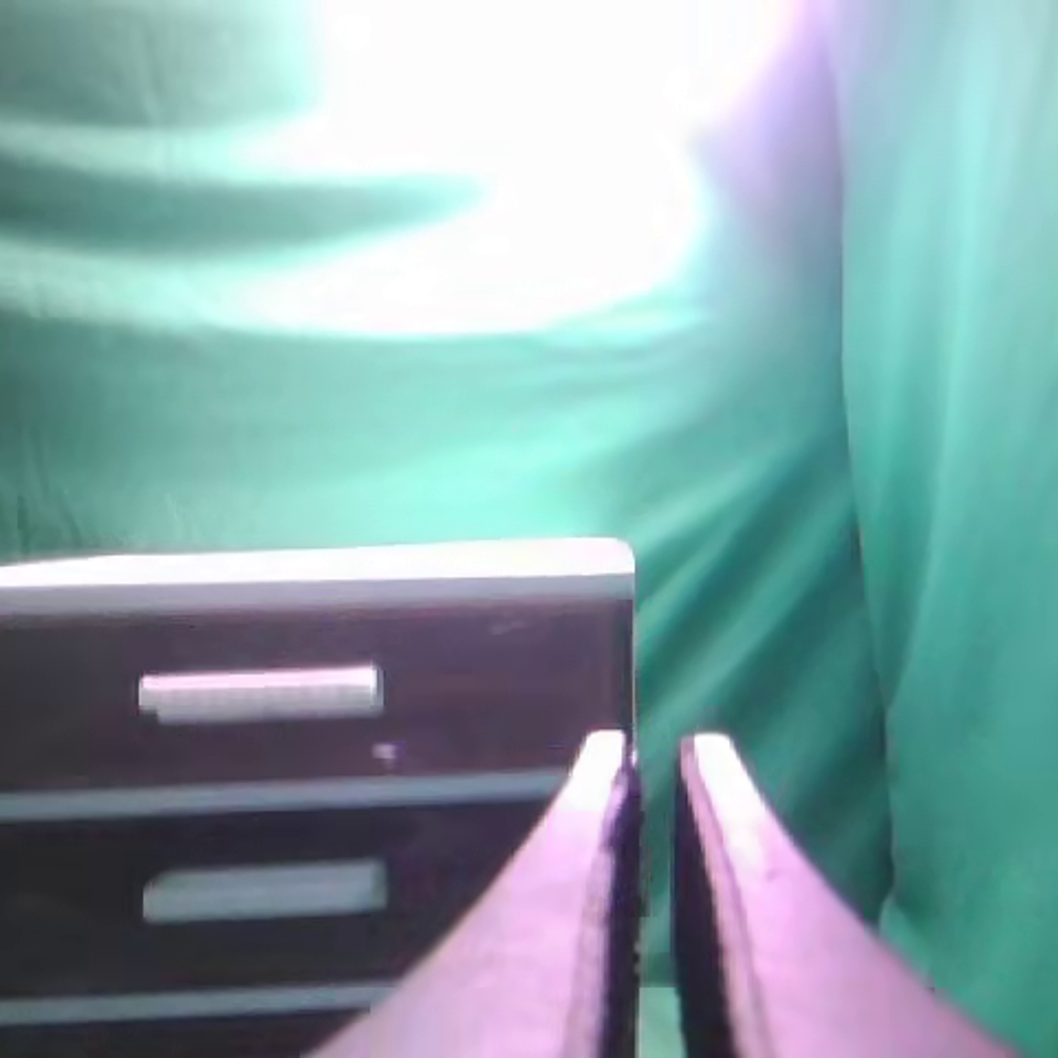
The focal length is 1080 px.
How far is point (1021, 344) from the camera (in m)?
0.484
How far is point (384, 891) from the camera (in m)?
0.486
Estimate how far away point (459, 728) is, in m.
0.491
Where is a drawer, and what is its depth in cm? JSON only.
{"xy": [258, 699], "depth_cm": 48.1}
